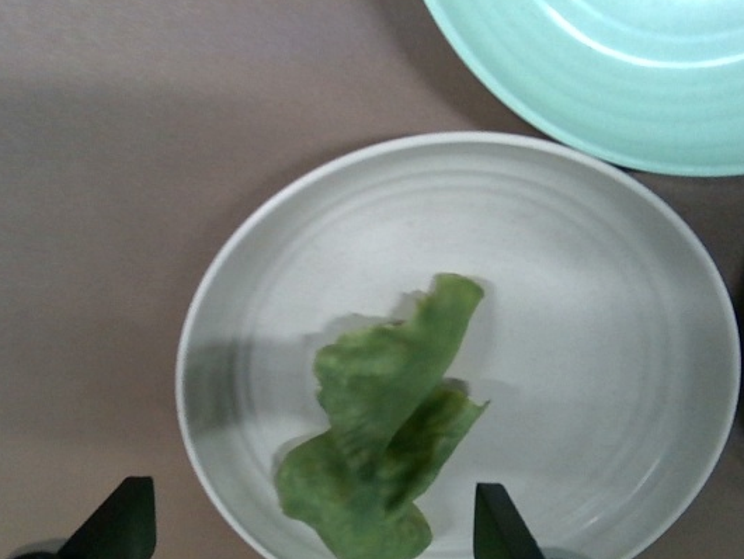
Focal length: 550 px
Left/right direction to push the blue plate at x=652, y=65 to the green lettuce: left.
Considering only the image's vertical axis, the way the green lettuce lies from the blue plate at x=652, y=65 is down.
